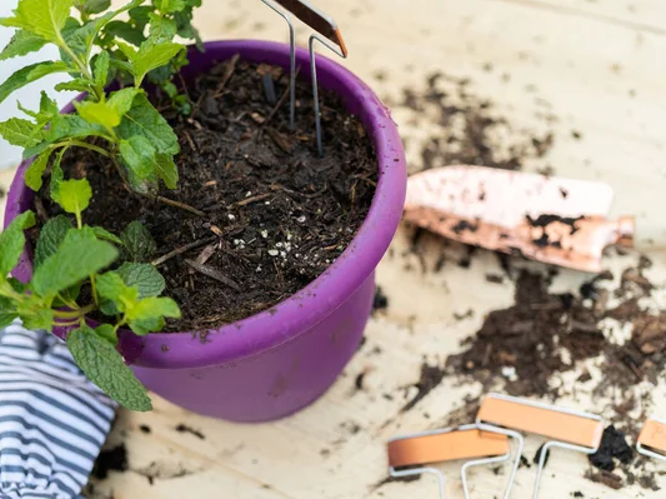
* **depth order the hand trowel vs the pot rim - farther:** The hand trowel.
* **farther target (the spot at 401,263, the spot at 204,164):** The spot at 401,263.
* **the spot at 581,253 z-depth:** 77.1 cm.
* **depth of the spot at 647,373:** 75.2 cm.
